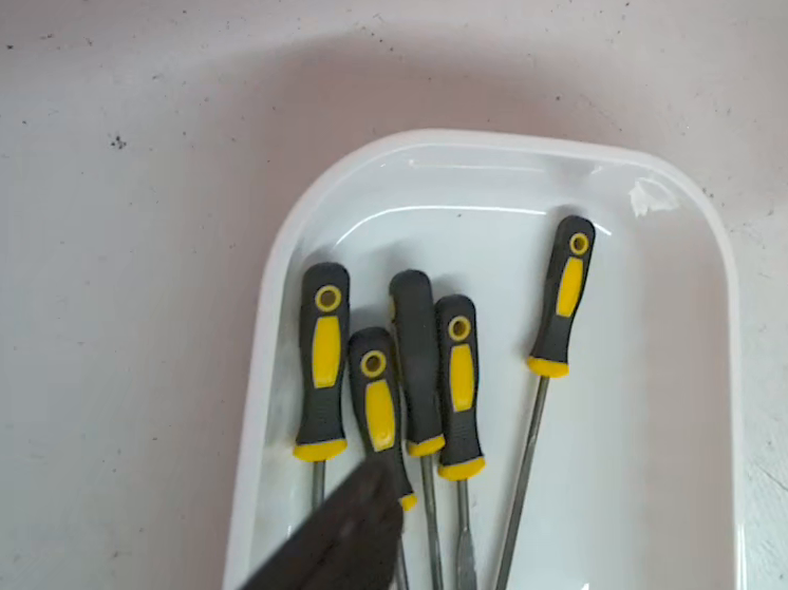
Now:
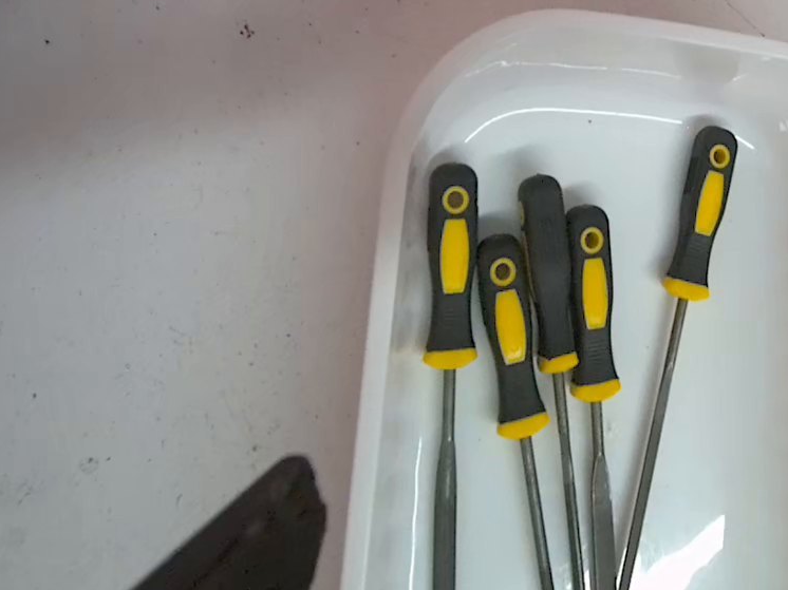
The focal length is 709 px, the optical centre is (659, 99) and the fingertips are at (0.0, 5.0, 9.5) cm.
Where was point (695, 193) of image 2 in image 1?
[556, 278]
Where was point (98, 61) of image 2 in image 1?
out of view
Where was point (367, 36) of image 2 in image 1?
[242, 143]
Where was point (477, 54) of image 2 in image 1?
[353, 171]
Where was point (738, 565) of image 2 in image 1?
out of view
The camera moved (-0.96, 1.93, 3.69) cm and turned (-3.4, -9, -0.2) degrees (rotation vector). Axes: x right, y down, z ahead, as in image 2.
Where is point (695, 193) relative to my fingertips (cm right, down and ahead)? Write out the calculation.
In image 1: (556, 278)
Lens distortion: small, but non-square pixels can throw off triangulation
Depth ≈ 26.7 cm
Right of the camera ≈ 1.3 cm
Down from the camera ≈ 3.3 cm
From the fingertips = (right, down, depth) - fingertips = (1.3, 3.3, 26.7) - (0.0, 5.0, 9.5) = (1.3, -1.7, 17.2) cm
Between the fingers? no
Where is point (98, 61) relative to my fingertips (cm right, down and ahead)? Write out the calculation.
In image 1: out of view, so can't triangulate
Depth ≈ 22.2 cm
Right of the camera = (x - centre x) · depth / focal length = (98 - 659) · 22.2 / 709 = -17.6 cm
Down from the camera = (y - centre y) · depth / focal length = (61 - 99) · 22.2 / 709 = -1.2 cm
From the fingertips = (right, down, depth) - fingertips = (-17.6, -1.2, 22.2) - (0.0, 5.0, 9.5) = (-17.6, -6.2, 12.7) cm
Between the fingers? no
